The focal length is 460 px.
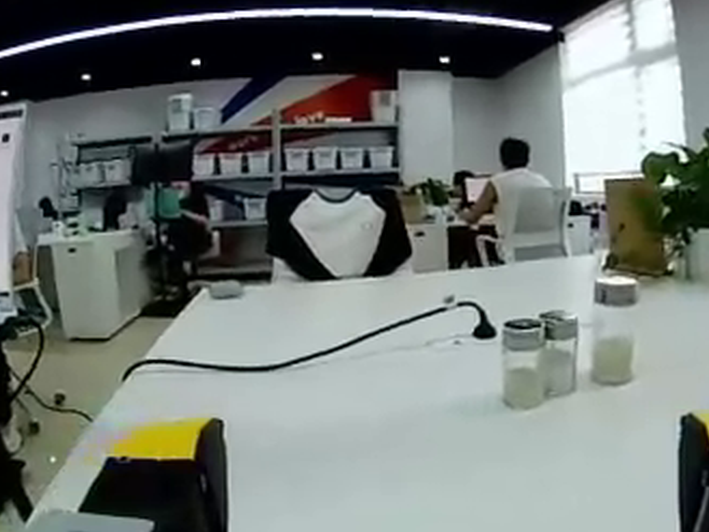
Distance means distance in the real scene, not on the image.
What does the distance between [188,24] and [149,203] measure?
1.943m

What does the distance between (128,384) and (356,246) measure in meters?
0.963

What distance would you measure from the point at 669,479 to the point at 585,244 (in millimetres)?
3106

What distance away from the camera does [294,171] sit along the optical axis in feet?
16.619

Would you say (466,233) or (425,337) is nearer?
(425,337)

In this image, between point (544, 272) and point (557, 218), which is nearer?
point (544, 272)

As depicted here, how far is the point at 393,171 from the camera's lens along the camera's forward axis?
202.62 inches

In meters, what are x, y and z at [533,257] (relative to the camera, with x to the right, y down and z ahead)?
(1.119, -0.045, 2.686)

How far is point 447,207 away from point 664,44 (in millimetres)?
2137

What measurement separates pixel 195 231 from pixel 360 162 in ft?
6.787

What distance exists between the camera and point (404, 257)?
1455 millimetres

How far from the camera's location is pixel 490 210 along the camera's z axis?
2863 mm

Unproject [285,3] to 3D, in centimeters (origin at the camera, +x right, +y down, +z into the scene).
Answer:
(-78.1, -245.7, 379.2)

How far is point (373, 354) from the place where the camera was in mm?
645

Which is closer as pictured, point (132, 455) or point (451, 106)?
point (132, 455)

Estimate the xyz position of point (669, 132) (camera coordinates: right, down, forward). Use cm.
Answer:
(224.9, -95.4, 258.8)

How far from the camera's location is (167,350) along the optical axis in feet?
2.264

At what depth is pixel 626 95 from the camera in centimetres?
304.0

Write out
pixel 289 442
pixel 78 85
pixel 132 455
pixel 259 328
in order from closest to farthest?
pixel 132 455
pixel 289 442
pixel 259 328
pixel 78 85

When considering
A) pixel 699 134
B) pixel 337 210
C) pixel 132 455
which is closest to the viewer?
pixel 132 455

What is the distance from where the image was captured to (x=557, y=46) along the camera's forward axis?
3.962 m

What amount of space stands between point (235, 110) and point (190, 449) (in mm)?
5650

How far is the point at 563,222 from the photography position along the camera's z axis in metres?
2.663
